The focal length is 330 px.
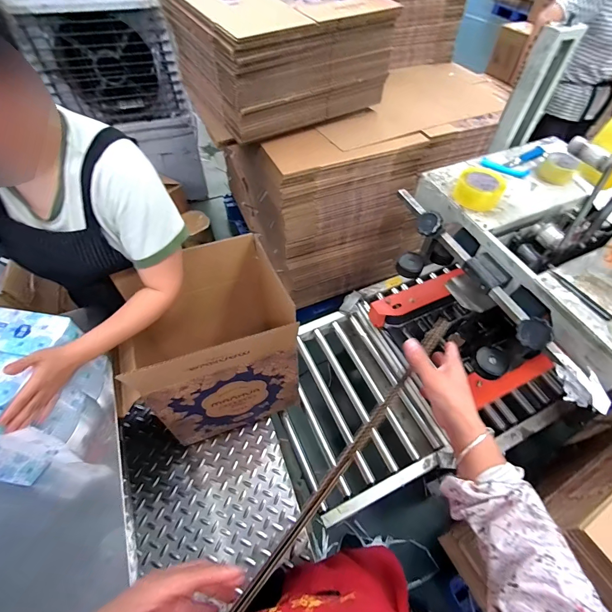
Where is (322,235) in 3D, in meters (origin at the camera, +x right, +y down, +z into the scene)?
(0.071, -0.292, 1.385)

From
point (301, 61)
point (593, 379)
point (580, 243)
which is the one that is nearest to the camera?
point (593, 379)

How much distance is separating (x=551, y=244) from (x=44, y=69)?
2.156 metres

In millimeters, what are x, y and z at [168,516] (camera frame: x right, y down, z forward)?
(-334, 512, 806)

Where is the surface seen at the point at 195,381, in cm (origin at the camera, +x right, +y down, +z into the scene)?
(-23.5, 16.3, 71.5)

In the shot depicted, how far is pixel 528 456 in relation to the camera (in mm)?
1431

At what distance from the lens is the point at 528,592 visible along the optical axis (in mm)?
283

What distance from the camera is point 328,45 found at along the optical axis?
1022 mm

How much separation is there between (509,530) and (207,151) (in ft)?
9.351

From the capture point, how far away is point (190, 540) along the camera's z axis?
779 millimetres

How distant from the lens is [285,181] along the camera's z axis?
43.30 inches

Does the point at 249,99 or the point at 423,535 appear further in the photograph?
the point at 423,535

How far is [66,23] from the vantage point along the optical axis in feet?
4.890

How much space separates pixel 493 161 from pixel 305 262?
0.791 m

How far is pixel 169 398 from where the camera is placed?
2.346ft

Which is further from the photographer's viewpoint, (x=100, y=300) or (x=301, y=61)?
(x=301, y=61)

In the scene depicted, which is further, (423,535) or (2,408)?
(423,535)

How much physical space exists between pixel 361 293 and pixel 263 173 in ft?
1.913

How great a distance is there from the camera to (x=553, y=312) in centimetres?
71.1

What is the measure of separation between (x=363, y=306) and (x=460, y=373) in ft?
2.845

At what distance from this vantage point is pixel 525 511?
318 millimetres

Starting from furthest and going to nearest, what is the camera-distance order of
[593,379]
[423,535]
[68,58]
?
1. [68,58]
2. [423,535]
3. [593,379]

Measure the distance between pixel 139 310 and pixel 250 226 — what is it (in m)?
1.394
